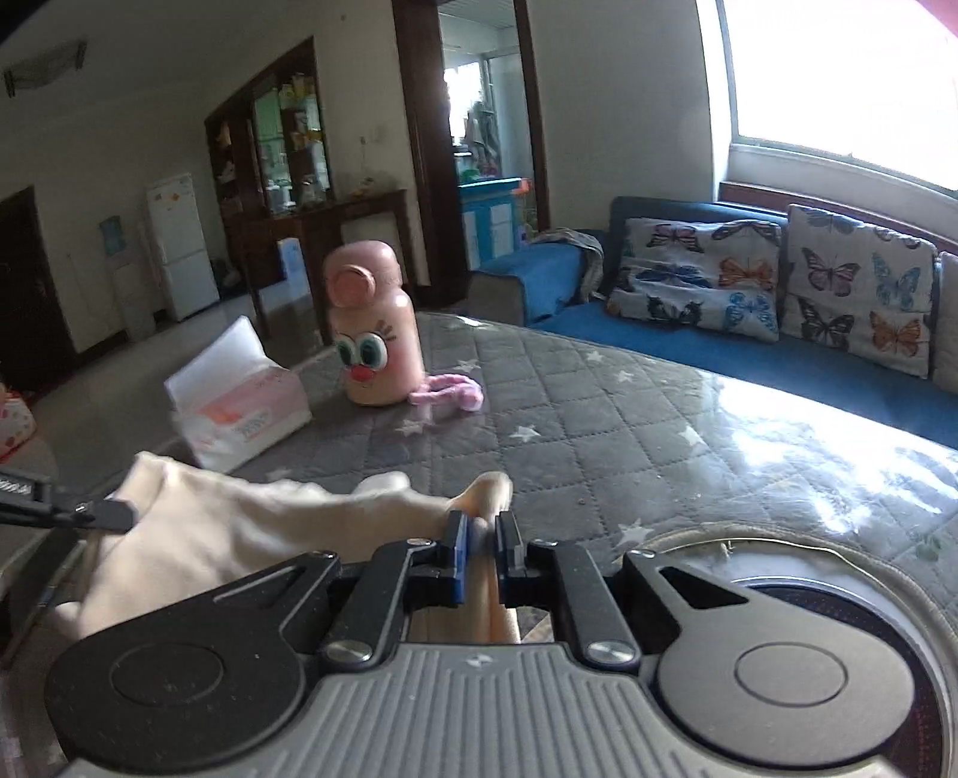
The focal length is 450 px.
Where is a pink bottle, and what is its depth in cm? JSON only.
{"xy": [370, 314], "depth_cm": 38.1}
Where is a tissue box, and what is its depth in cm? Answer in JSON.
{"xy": [238, 403], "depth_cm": 35.4}
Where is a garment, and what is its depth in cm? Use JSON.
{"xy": [204, 530], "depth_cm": 20.0}
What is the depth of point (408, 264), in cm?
269.3
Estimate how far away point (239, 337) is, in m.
0.383
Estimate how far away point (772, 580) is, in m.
0.213
